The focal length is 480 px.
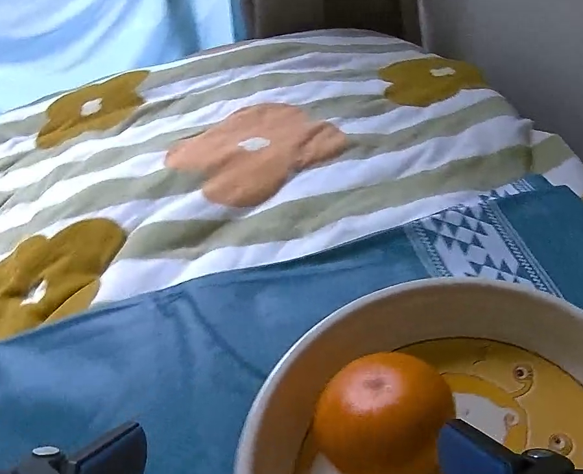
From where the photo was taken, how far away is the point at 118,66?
4.489 ft

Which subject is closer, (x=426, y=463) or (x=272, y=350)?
(x=426, y=463)

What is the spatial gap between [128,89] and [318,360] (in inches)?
37.94

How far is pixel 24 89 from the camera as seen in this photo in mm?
1292

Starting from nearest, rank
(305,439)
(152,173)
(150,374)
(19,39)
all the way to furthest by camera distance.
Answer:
(305,439), (150,374), (152,173), (19,39)

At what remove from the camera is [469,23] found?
3.557 ft

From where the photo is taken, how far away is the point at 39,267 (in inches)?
24.78

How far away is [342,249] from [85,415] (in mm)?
189

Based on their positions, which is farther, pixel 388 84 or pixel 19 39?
pixel 19 39

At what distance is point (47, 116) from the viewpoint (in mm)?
1010

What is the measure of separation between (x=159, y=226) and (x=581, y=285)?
21.17 inches

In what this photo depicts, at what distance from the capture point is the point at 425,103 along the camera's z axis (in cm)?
82.4

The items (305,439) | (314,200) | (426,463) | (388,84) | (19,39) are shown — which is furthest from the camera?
(19,39)

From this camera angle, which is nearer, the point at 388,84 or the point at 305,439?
the point at 305,439

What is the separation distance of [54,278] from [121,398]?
0.440 m

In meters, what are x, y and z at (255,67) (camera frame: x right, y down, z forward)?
(-0.077, -0.371, 1.006)

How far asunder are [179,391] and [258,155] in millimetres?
556

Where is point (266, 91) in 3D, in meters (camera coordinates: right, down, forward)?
(-0.048, -0.288, 0.924)

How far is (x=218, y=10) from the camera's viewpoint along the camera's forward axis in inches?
54.43

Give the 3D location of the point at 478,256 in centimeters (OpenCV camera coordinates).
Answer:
(12.0, 1.0, 29.4)

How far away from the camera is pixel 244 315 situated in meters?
0.277

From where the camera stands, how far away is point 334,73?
96.6cm

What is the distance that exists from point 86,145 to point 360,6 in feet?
2.883
